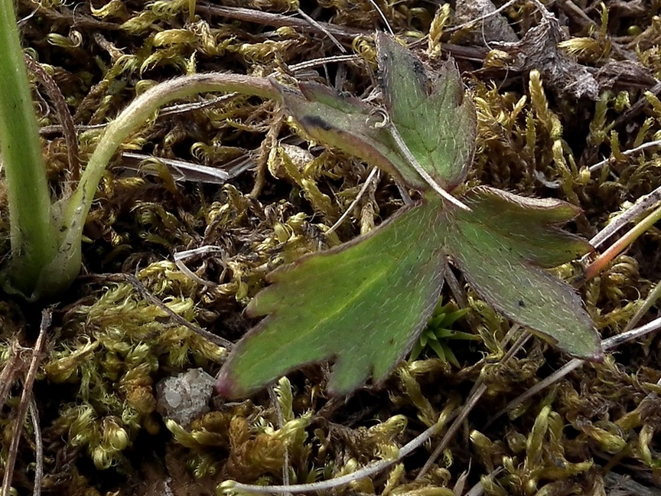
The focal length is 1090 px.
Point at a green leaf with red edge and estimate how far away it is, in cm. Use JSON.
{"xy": [408, 246], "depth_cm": 9.0}
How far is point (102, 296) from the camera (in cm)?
10.4
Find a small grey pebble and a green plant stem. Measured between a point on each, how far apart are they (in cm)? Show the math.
Small grey pebble: at (184, 396), depth ≈ 10.0 cm
Green plant stem: at (134, 123), depth ≈ 9.3 cm
Gap in the image plane ≈ 2.5 cm
Depth gap = 10.0 − 9.3 = 0.7 cm
Straight-line distance = √(gap in the image plane² + depth gap²) = √(2.5² + 0.7²) = 2.6 cm
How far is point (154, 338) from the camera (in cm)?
10.2
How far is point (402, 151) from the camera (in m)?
0.092
